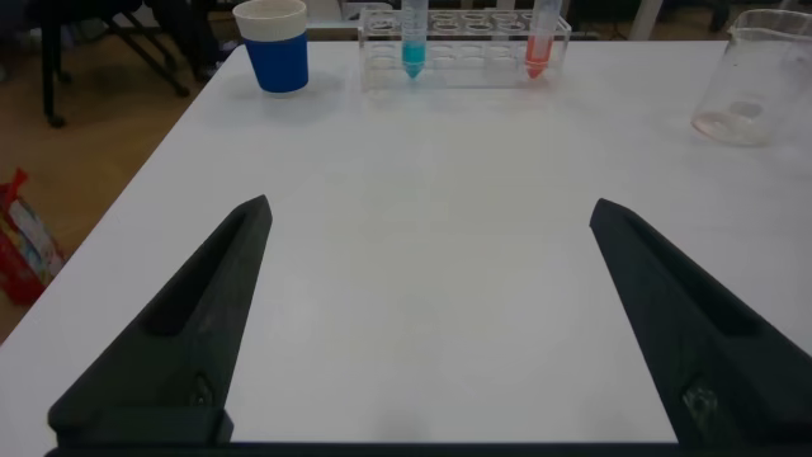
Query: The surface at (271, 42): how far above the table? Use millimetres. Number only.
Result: 66
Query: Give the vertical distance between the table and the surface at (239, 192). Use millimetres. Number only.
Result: 0
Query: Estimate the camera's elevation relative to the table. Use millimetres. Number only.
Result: 225
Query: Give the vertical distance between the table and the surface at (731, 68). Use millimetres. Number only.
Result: 68
